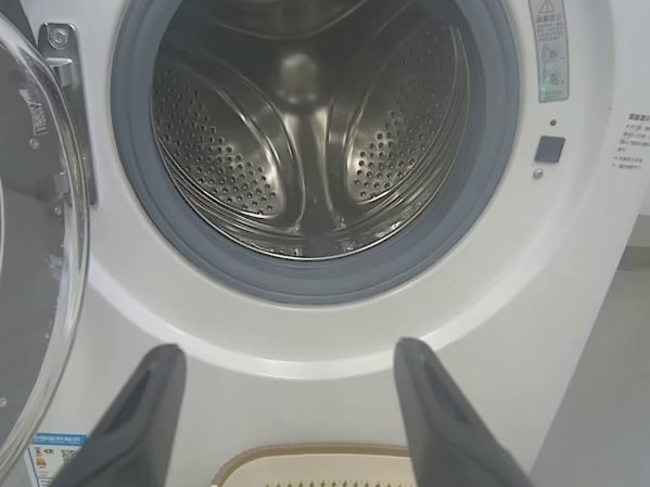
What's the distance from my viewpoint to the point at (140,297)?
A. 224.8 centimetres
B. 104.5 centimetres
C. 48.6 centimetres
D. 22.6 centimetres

C

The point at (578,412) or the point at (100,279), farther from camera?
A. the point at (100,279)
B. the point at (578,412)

B

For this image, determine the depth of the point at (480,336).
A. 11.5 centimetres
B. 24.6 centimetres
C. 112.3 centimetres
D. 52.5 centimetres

D

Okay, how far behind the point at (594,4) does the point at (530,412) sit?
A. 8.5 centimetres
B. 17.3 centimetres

B

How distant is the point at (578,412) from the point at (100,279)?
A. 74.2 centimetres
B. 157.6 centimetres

A

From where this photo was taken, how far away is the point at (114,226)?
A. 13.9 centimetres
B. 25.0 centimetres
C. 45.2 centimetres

C

